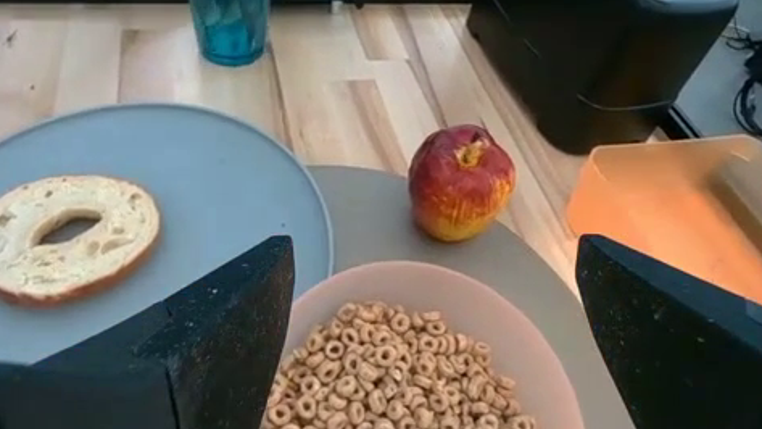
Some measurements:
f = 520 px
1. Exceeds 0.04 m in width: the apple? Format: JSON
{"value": true}
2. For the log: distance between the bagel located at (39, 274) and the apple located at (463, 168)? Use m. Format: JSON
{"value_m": 0.268}
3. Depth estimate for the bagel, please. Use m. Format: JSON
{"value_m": 0.306}
